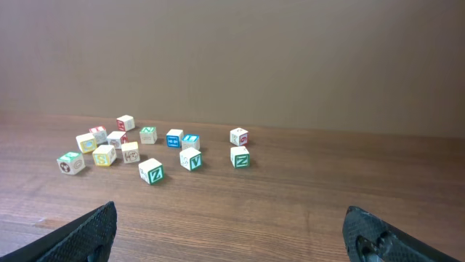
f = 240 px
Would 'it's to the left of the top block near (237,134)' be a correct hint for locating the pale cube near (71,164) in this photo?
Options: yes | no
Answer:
yes
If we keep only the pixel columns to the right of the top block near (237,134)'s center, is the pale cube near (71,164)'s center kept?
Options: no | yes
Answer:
no
